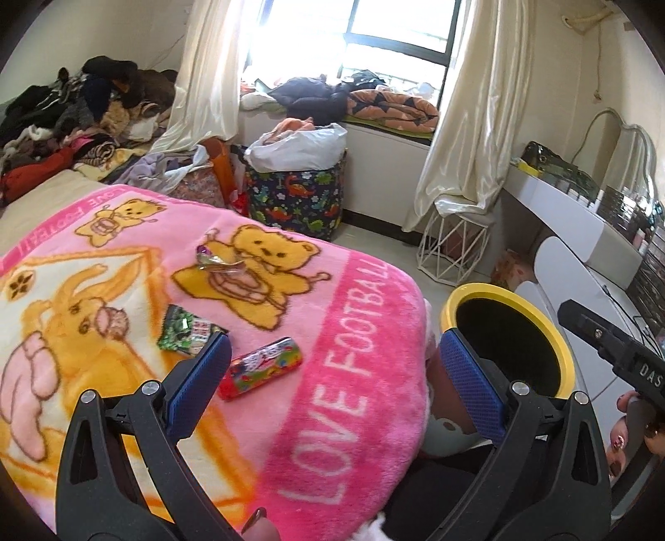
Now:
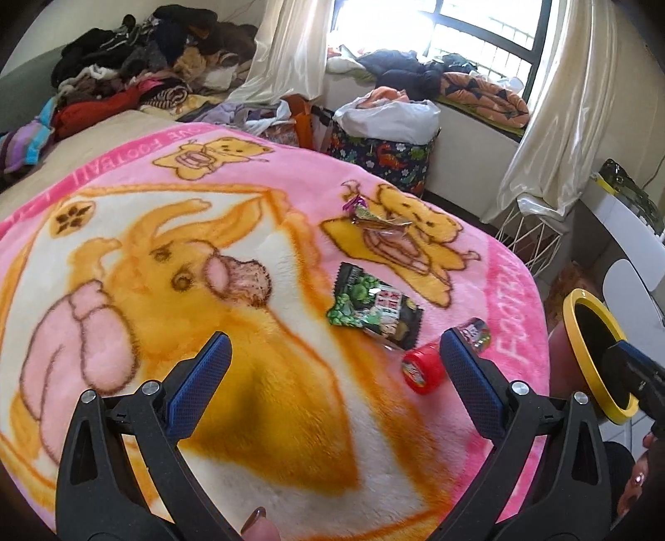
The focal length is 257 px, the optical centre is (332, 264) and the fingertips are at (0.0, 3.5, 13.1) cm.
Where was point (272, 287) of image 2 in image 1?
[129, 326]
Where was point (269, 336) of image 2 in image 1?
[124, 359]
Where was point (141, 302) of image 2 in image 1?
[62, 343]
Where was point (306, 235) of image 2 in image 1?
[159, 285]
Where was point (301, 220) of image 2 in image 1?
[159, 274]
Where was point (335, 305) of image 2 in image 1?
[163, 335]
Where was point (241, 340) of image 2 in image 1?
[108, 362]
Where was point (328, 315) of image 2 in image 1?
[158, 343]
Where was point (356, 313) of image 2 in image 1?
[177, 340]
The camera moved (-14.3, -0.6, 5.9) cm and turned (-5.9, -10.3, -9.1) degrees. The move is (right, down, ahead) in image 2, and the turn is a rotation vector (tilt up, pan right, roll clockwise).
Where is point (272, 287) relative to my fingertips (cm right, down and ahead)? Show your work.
In image 1: (129, 326)
Lens distortion: too large to triangulate
Estimated depth ≈ 19.4 cm
Right of the camera = (x − centre x) × depth ÷ focal length = (272 − 332) × 19.4 ÷ 257 = -4.5 cm
Down from the camera = (y − centre y) × depth ÷ focal length = (287 − 264) × 19.4 ÷ 257 = 1.7 cm
From the fingertips = (right, down, depth) − fingertips = (-4.5, 1.7, 19.4) − (0.0, 3.5, 13.1) = (-4.5, -1.8, 6.3) cm
Between the fingers? no
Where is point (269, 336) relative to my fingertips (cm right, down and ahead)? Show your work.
In image 1: (124, 359)
Lens distortion: too large to triangulate
Estimated depth ≈ 16.3 cm
Right of the camera ≈ -4.2 cm
Down from the camera ≈ 4.8 cm
From the fingertips = (right, down, depth) − fingertips = (-4.2, 4.8, 16.3) − (0.0, 3.5, 13.1) = (-4.2, 1.3, 3.2) cm
Between the fingers? no
